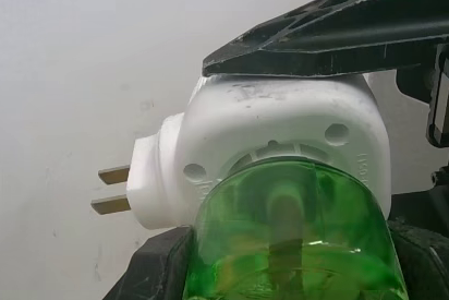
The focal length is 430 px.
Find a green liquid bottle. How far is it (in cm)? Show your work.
Location: (296, 296)
Edge pixels: (189, 269), (399, 269)
Apparent size = 399 - 189 = 210 px
Actual size ≈ 3.8 cm
Depth = focal length × actual size / apparent size = 430 × 3.8 / 210 = 7.8 cm
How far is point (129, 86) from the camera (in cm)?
30.2
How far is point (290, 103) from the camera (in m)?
0.089
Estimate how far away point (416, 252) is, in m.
0.079
